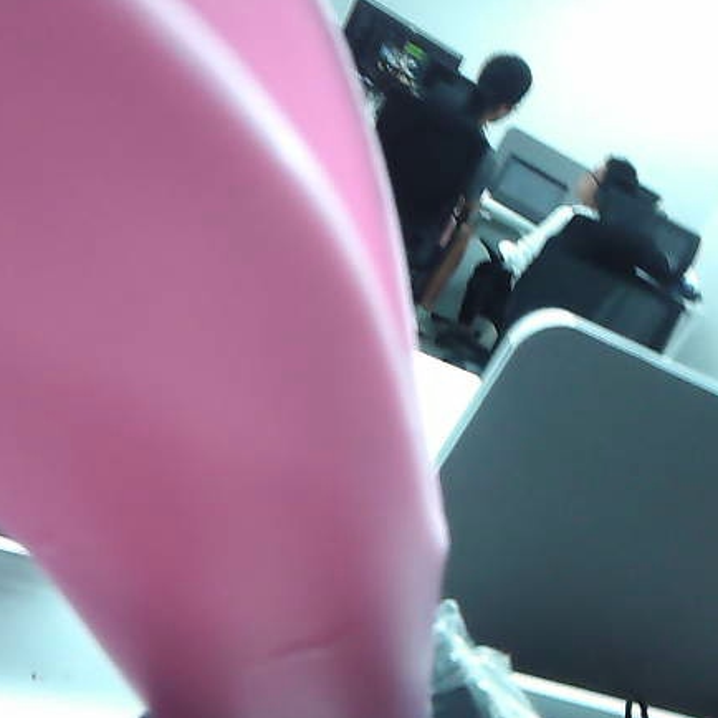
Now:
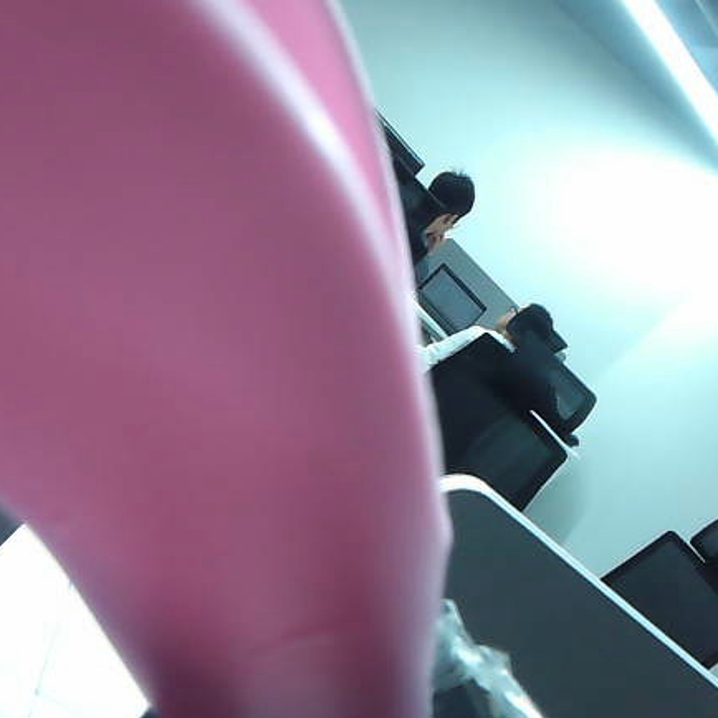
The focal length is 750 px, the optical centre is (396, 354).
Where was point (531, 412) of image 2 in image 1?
[637, 270]
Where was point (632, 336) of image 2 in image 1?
out of view
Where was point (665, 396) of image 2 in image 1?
out of view
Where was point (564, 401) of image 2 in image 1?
[668, 251]
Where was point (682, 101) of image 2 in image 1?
out of view
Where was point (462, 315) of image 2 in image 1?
[544, 200]
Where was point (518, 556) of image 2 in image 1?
[624, 380]
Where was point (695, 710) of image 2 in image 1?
out of view
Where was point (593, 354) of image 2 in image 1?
[695, 204]
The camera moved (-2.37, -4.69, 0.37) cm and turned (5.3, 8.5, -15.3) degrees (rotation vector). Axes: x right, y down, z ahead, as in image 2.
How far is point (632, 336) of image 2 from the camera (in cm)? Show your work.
Same point in image 1: out of view, so can't triangulate
Estimated depth ~ 358.5 cm
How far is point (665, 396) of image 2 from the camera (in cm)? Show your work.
Same point in image 1: out of view, so can't triangulate
Estimated depth ~ 336.1 cm
